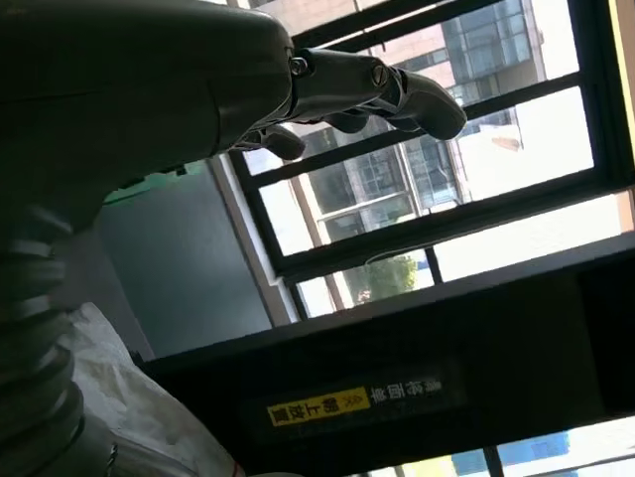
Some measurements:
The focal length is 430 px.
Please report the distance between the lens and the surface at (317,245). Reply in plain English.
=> Close to 8.7 feet.
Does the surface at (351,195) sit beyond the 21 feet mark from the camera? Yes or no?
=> no
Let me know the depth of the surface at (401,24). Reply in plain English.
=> 7.4 feet from the camera.
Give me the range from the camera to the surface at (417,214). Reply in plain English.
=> It's about 8.1 feet away.
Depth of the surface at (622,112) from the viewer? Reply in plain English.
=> Roughly 6.8 feet.
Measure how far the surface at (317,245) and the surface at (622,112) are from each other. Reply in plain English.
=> Estimated: 5.9 feet.
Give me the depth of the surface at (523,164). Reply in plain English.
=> Roughly 7.5 feet.
